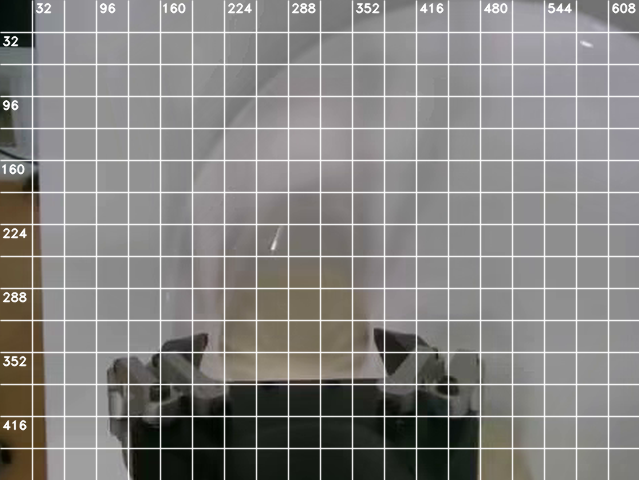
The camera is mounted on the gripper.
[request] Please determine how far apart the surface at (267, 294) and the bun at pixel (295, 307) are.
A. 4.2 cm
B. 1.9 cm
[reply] B.
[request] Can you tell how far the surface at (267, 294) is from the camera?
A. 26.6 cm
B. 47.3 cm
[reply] A.
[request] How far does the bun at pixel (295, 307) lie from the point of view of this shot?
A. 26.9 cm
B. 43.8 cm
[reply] A.
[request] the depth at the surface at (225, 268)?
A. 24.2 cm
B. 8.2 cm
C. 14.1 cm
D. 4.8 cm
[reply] A.
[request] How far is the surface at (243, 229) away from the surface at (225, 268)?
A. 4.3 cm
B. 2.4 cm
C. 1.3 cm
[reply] B.
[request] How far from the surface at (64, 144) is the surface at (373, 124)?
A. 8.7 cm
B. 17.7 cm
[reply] B.
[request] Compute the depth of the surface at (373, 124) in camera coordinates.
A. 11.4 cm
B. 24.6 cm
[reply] B.
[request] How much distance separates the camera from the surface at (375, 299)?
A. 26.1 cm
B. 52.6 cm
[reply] A.
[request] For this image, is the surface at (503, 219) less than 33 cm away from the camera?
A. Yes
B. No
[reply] A.
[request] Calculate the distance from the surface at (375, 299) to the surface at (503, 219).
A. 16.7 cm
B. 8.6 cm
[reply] B.
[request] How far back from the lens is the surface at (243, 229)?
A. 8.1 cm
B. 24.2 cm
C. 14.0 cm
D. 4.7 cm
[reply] B.
